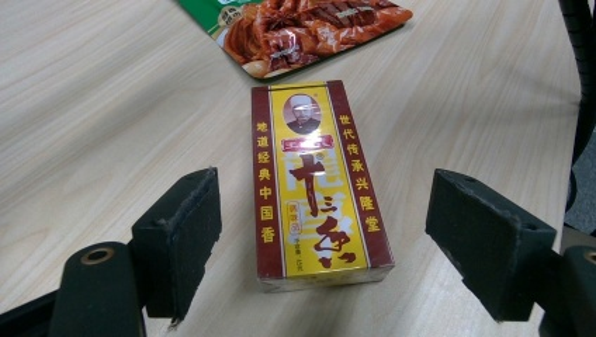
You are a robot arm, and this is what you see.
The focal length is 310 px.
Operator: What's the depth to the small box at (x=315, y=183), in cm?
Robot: 15.1
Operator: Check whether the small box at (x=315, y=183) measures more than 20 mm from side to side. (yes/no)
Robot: yes
